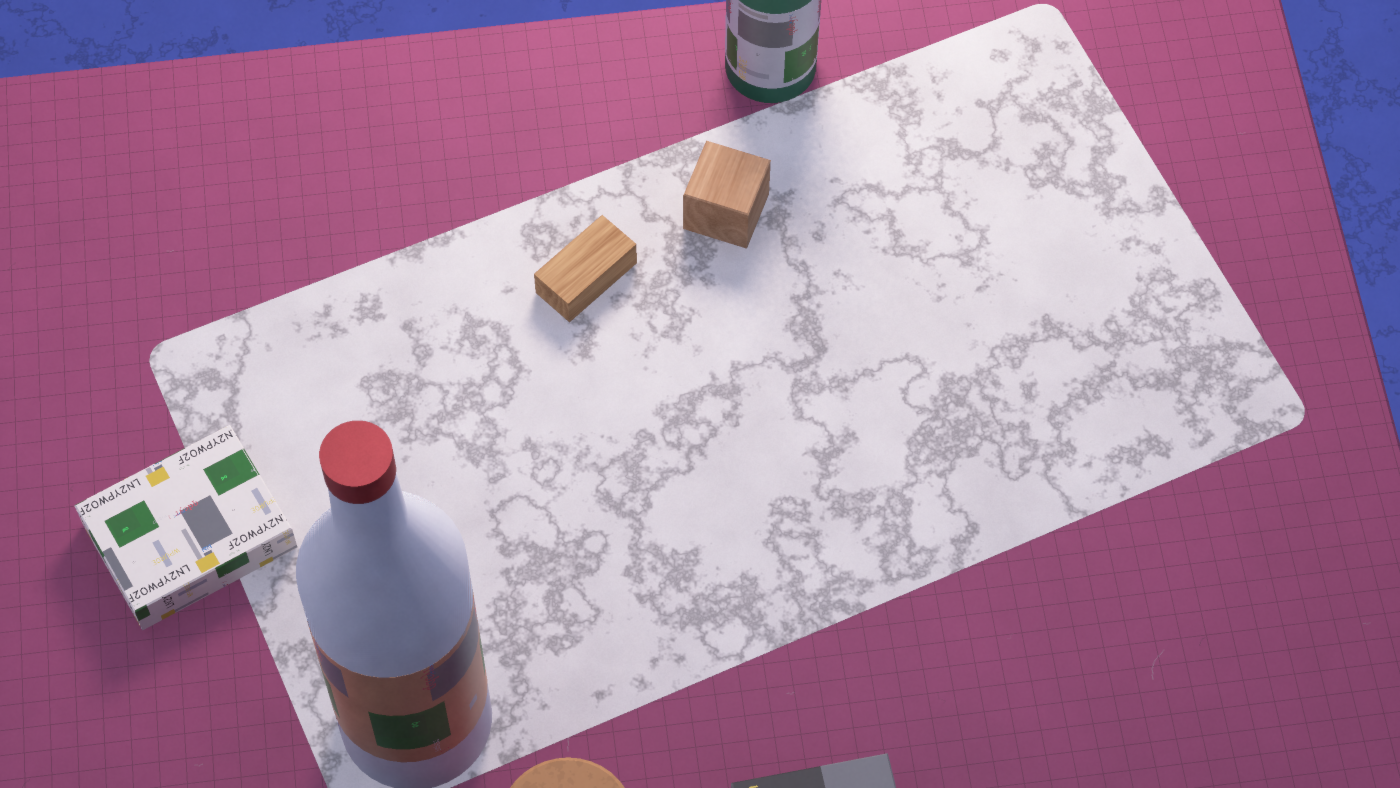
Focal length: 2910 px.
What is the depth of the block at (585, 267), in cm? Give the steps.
Physical size: about 5.5 cm
Endpoints: (547, 301), (624, 234)
Size in pixels = sqrt((624 - 547)^2 + (301 - 234)^2) = 102 px
Distance = focal length * physical size / size in pixels = 2910 * 5.5 / 102 = 156.9 cm
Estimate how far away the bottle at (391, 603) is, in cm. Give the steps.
Physical size: about 7.4 cm
Endpoints: (306, 618), (472, 590)
Size in pixels = sqrt((472 - 306)^2 + (618 - 590)^2) = 168 px
Distance = focal length * physical size / size in pixels = 2910 * 7.4 / 168 = 128.2 cm
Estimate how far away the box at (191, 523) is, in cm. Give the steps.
Physical size: about 8.9 cm
Endpoints: (108, 568), (265, 484)
Size in pixels = sqrt((265 - 108)^2 + (568 - 484)^2) = 178 px
Distance = focal length * physical size / size in pixels = 2910 * 8.9 / 178 = 145.5 cm
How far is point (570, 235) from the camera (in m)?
1.581
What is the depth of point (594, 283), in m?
1.547
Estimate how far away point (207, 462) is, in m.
1.490
